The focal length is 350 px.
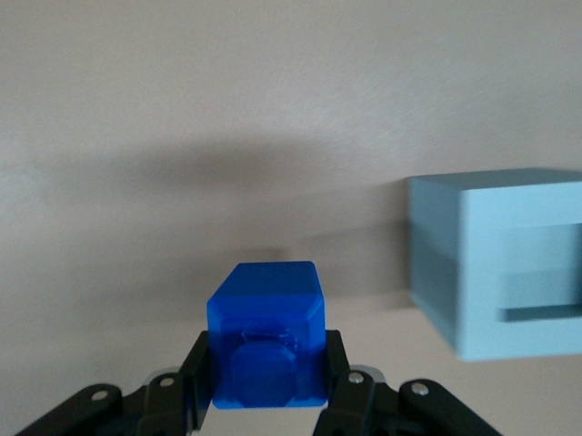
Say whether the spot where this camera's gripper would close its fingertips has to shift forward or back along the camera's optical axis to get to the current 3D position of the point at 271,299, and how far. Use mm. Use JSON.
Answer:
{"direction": "back", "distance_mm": 18}

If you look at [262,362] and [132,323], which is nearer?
[262,362]

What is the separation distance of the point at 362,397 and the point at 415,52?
216 millimetres

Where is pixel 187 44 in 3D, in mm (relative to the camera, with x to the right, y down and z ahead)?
(-70, -113, 226)

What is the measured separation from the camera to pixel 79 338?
0.258 meters

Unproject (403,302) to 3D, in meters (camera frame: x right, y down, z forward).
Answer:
(0.079, 0.062, 0.257)

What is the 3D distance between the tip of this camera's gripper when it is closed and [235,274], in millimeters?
39

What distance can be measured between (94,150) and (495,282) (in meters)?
0.256

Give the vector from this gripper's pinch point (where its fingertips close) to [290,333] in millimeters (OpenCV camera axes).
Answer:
(8, -11, -25)

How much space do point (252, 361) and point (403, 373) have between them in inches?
7.42

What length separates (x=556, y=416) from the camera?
0.275 metres

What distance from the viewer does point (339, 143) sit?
23.8cm

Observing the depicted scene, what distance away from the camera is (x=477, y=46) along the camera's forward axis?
9.03 inches

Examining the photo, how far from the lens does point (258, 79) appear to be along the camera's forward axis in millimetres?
230

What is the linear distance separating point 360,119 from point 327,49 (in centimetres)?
5.0

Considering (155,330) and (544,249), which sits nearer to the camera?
(544,249)

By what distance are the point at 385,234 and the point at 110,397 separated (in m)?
0.193

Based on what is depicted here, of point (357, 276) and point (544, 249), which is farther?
point (357, 276)

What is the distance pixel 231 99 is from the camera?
232mm

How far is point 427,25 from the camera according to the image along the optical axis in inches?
8.92

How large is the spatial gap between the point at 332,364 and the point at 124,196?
0.190m

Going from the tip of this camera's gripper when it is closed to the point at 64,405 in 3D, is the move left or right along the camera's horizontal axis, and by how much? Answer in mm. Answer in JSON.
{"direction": "left", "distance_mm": 54}

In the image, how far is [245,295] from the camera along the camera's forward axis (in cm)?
14.0

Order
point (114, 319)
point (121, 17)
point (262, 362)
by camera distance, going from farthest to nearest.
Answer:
point (114, 319) → point (121, 17) → point (262, 362)

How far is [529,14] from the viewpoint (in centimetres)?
22.7

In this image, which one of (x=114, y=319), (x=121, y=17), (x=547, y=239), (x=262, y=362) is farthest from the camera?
(x=114, y=319)

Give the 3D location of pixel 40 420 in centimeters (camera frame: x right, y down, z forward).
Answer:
(-6.6, 5.3, 9.0)
